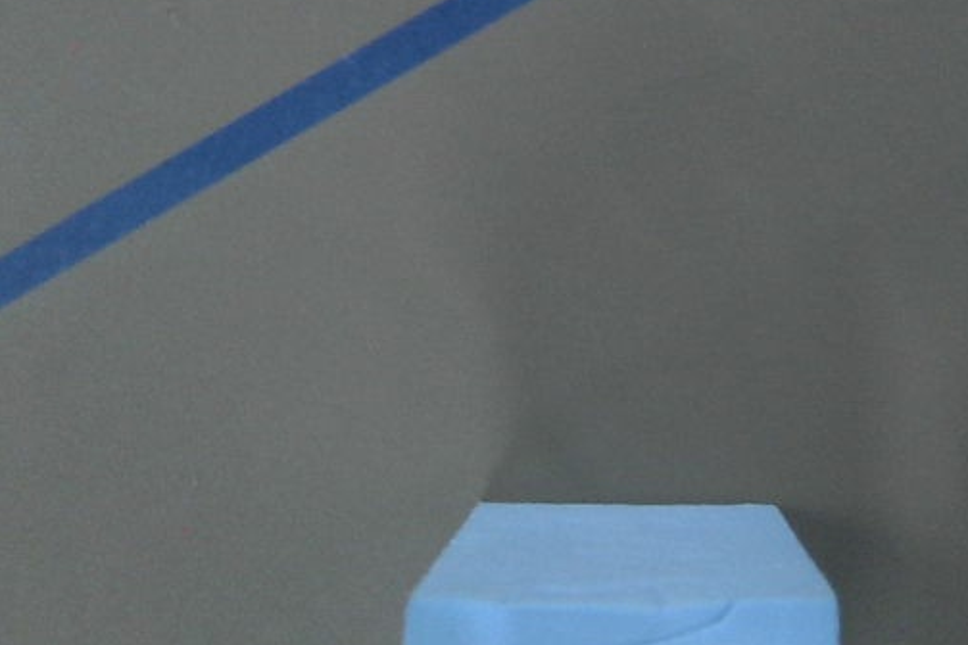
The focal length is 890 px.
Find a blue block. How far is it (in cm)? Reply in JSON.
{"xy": [546, 597], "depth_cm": 12.5}
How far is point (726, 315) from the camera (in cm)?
18.7
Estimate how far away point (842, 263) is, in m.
0.187
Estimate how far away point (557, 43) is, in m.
0.192
